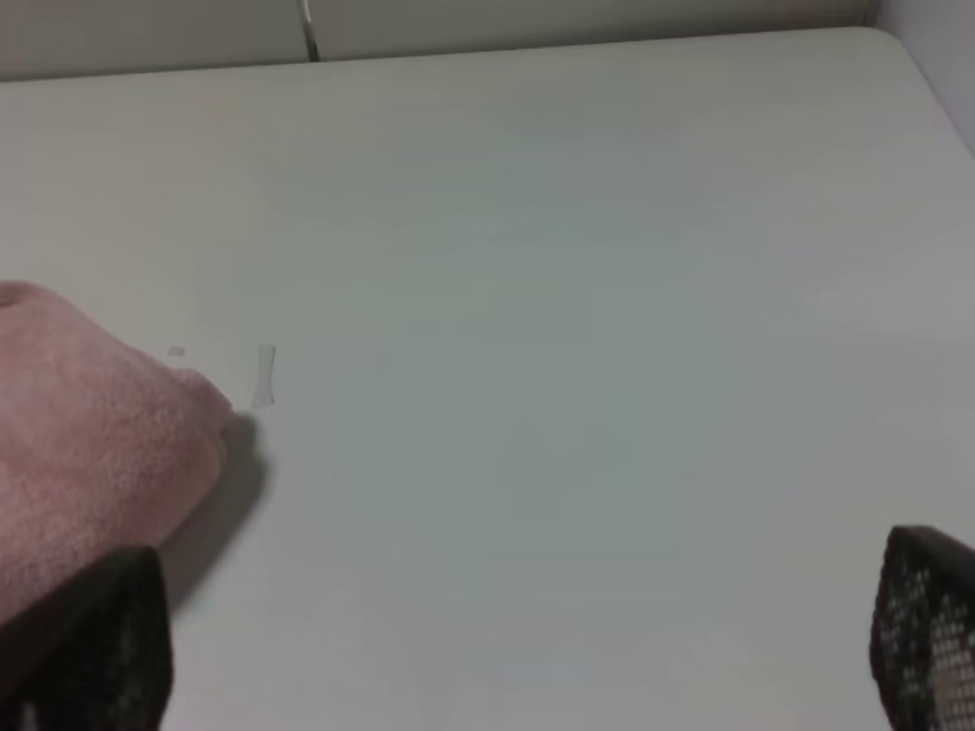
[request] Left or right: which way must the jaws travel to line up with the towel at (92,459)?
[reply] left
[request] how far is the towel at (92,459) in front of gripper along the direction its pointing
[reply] 234 mm
